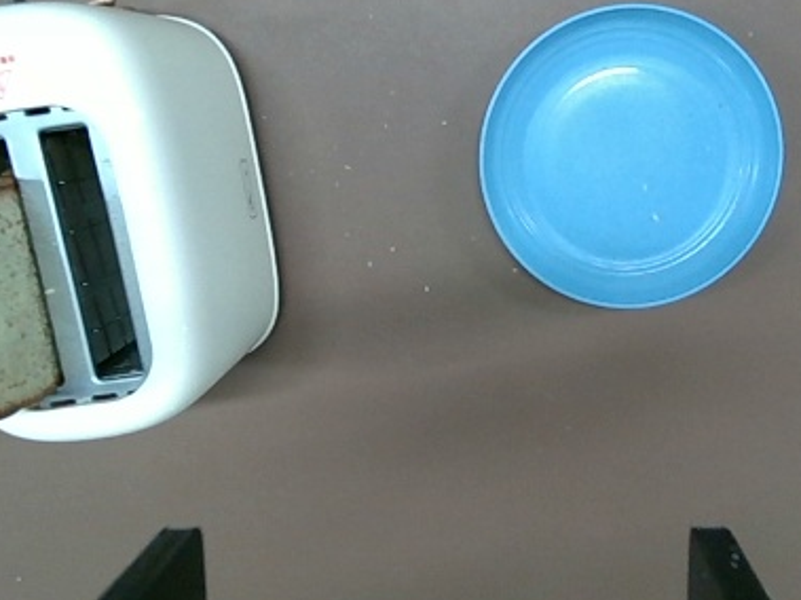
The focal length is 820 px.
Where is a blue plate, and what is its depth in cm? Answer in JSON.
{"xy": [632, 151], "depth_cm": 55.1}
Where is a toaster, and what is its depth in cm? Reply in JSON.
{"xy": [110, 108], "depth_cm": 39.3}
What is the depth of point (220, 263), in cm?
45.4
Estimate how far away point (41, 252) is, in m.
0.408
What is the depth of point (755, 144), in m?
0.544
